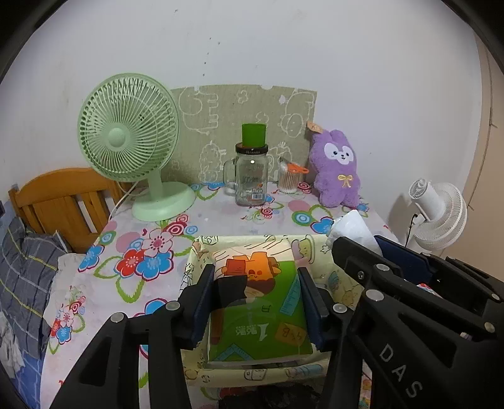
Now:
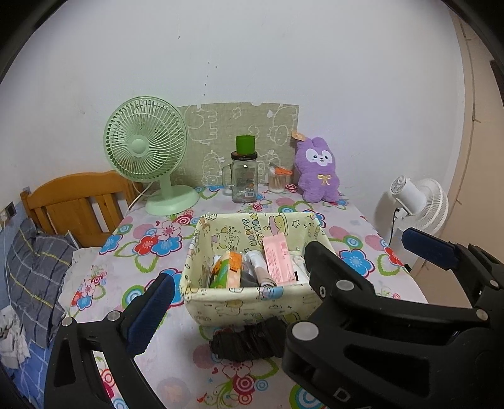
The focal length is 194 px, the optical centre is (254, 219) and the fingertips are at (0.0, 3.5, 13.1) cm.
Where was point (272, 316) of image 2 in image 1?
[296, 383]
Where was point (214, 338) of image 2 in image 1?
[221, 402]
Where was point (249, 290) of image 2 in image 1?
[272, 374]
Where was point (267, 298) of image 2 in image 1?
[299, 377]
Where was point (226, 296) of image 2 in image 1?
[239, 383]
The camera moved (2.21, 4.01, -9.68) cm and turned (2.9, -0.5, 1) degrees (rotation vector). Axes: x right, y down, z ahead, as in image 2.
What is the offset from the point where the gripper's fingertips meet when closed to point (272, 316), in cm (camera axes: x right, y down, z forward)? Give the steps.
Match in image 1: (296, 383)
Lens distortion: too large to triangulate
Depth by eye ≈ 21.5 cm
Right of the camera ≈ 2.2 cm
Down from the camera ≈ 11.8 cm
From the fingertips = (right, down, depth) - fingertips = (2.2, 11.8, 21.5) - (0.0, 3.5, 13.1) = (2.2, 8.3, 8.4) cm
Would the fingertips close on that exact spot? no
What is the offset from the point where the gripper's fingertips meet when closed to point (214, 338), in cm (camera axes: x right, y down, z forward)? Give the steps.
Match in image 1: (221, 402)
Lens distortion: too large to triangulate
Depth by eye ≈ 21.2 cm
Right of the camera ≈ -5.0 cm
Down from the camera ≈ 15.3 cm
From the fingertips = (right, down, depth) - fingertips = (-5.0, 15.3, 21.2) - (0.0, 3.5, 13.1) = (-5.0, 11.8, 8.1) cm
Would the fingertips close on that exact spot? no
